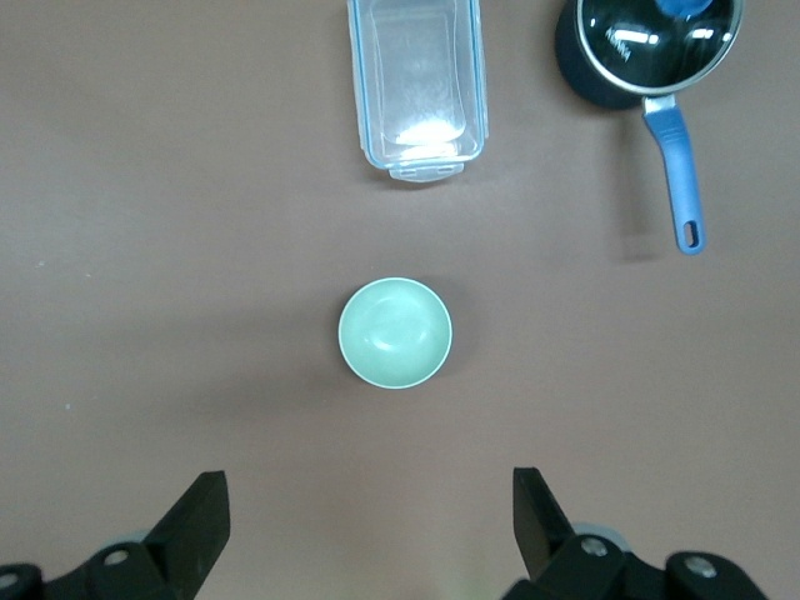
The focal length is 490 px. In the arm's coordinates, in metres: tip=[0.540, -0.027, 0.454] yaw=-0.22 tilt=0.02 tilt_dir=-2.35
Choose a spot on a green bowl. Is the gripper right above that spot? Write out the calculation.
Green bowl: pixel (395, 328)
Going straight down, the gripper lands at: (393, 304)
Gap right in the picture ≈ 0.002 m
Gap up in the picture ≈ -0.030 m
Picture right, in the arm's axes = (cos(yaw), sin(yaw)) = (cos(-0.22), sin(-0.22)) = (0.976, -0.218)
Picture up, in the arm's axes = (-sin(yaw), cos(yaw)) = (0.218, 0.976)
Move = gap right × picture right + gap up × picture up = 0.002 × (0.976, -0.218) + (-0.030) × (0.218, 0.976) = (-0.005, -0.030) m
Target = tip + move = (0.540, -0.027) + (-0.005, -0.030) = (0.535, -0.057) m
Length of the move = √((-0.005)² + (-0.030)²) = 0.030 m
Lined up (within 0.02 m)? 0.030 ≥ 0.02, so no
